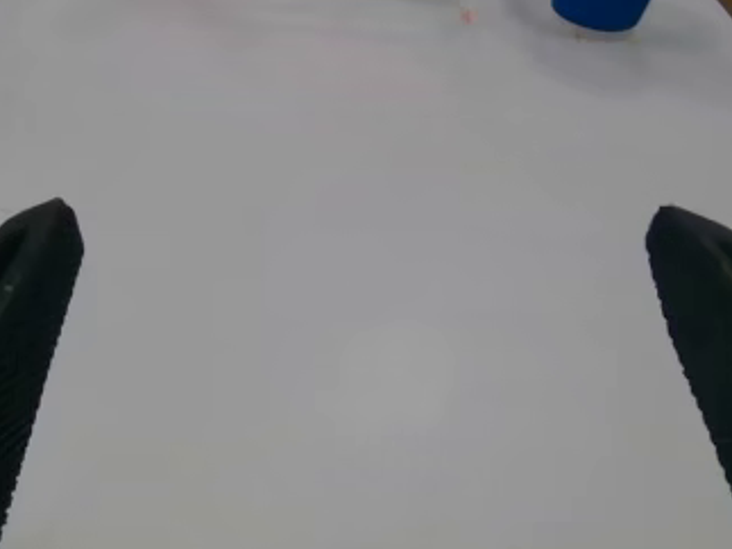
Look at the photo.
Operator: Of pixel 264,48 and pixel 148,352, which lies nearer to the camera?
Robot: Pixel 148,352.
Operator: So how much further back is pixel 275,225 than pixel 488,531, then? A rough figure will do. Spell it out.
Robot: Three inches.
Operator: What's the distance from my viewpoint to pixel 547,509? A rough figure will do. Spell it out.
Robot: Ten inches.
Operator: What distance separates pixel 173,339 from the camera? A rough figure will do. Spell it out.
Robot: Eleven inches.
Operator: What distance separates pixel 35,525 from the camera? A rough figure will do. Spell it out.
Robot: Nine inches.
